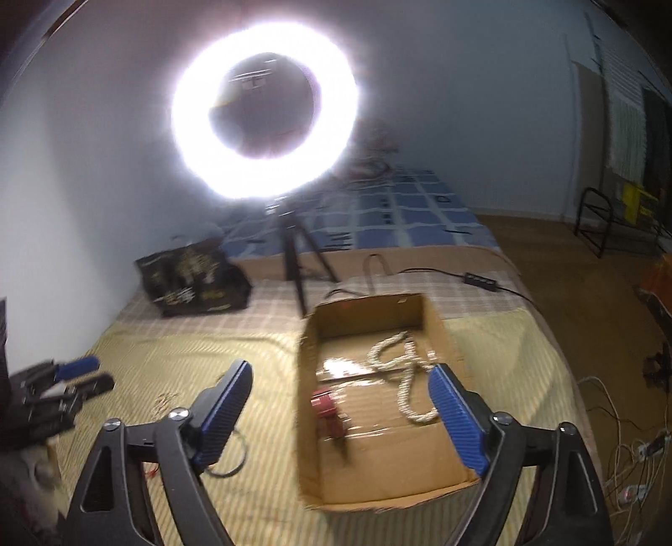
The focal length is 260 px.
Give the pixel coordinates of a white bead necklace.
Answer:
(405, 378)

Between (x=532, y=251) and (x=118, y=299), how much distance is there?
182.7cm

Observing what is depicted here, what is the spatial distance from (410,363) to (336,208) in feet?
2.394

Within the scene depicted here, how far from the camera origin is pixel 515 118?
1085 mm

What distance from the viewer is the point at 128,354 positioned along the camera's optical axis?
39.4 centimetres

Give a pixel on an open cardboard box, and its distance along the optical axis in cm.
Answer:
[307, 420], 24.7 cm

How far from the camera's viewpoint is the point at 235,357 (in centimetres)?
37.7

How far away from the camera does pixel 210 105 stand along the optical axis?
0.277m

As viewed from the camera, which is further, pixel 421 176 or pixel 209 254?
pixel 421 176

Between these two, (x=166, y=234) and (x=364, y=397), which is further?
(x=166, y=234)

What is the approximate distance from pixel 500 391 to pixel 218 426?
0.323 m

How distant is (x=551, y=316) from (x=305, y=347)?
1.003 m

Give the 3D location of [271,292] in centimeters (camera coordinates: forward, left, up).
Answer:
(51.4, 13.6, -0.2)

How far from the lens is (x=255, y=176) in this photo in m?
0.349

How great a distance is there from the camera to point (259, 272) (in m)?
0.584

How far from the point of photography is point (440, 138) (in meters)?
1.308

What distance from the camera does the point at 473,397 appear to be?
0.271 ft

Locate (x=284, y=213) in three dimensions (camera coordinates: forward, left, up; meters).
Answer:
(0.402, 0.087, 0.128)

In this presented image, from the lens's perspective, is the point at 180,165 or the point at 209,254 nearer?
the point at 209,254
